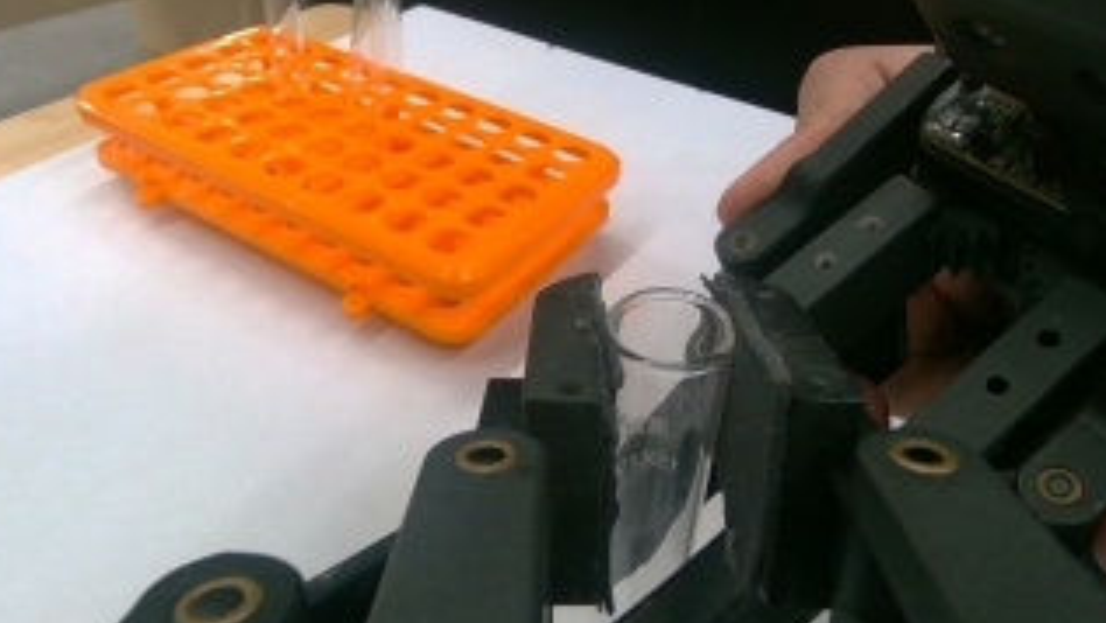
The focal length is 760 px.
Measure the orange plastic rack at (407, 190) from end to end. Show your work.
Actual span ≈ 24.8 cm
Endpoints: (85, 88), (563, 259)
Apparent span = sqrt((563 - 85)^2 + (259 - 88)^2) = 508 px
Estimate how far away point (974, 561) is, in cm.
5.9
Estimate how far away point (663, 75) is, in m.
1.174
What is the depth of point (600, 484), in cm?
8.1
